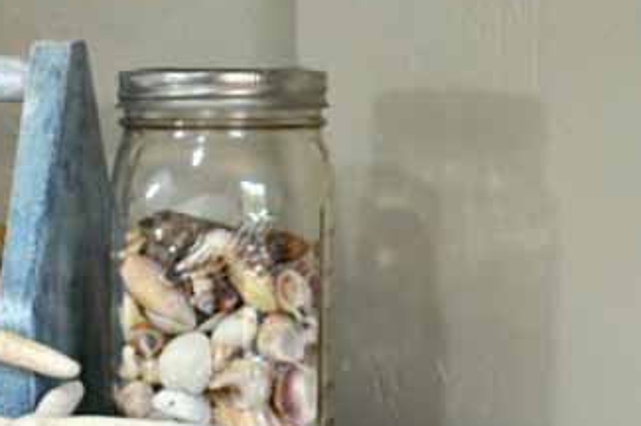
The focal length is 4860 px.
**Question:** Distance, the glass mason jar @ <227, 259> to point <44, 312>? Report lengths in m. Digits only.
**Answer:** 0.08

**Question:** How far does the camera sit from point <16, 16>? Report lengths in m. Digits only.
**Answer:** 2.36

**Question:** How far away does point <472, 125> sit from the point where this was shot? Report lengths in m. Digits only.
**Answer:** 2.15

